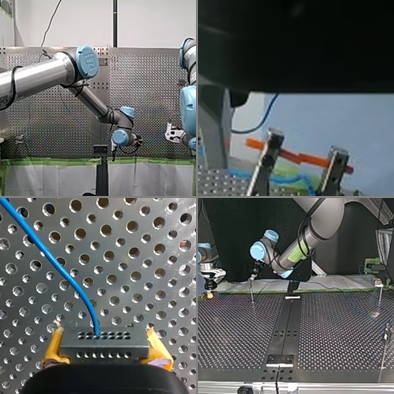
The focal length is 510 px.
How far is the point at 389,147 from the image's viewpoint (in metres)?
0.865

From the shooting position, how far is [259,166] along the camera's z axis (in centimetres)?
17.7

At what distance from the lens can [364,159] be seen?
2.625 feet

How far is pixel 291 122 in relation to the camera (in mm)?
858

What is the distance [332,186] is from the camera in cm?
18.4

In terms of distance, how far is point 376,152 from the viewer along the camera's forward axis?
836mm

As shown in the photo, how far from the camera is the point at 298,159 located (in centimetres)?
18.4
